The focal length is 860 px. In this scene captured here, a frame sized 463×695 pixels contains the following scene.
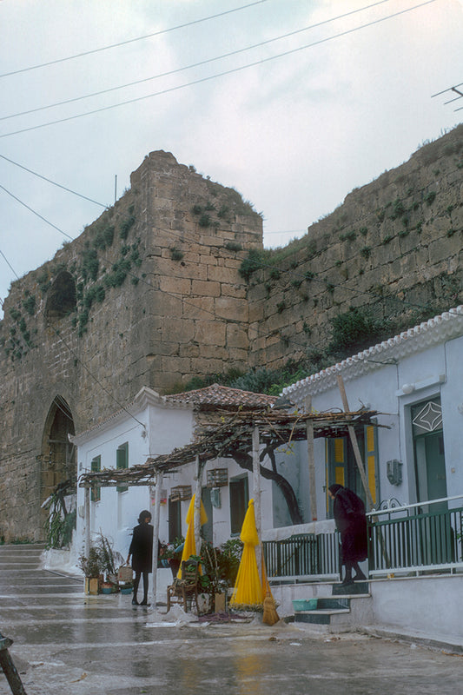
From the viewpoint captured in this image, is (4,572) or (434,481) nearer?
(434,481)

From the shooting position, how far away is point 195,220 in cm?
2223

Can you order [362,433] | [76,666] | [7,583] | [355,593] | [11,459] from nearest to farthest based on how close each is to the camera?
[76,666] < [355,593] < [362,433] < [7,583] < [11,459]

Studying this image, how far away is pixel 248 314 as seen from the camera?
72.6 ft

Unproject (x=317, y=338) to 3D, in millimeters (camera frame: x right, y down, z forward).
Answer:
(1921, -204, 19203)

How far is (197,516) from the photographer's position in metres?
11.7

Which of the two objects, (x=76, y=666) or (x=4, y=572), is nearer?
(x=76, y=666)

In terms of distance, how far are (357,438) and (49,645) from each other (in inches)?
221

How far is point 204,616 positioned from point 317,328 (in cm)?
968

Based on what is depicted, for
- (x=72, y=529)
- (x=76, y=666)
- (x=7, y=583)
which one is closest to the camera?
(x=76, y=666)

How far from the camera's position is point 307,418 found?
10.9m

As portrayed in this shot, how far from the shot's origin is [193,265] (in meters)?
21.8

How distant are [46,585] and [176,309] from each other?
786 centimetres

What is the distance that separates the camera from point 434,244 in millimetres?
15906

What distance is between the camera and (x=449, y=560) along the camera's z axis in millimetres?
8141

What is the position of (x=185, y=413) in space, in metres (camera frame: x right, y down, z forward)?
(-0.91, 1.29, 16.92)

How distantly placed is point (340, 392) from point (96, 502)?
9.52 m

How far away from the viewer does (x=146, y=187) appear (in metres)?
22.1

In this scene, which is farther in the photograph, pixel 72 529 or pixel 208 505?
pixel 72 529

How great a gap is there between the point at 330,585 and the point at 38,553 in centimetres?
1481

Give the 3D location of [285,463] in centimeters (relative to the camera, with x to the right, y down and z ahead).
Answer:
(85, 184, 1362)

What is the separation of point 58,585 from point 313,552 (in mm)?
7131

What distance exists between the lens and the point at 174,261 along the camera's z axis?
2156 centimetres
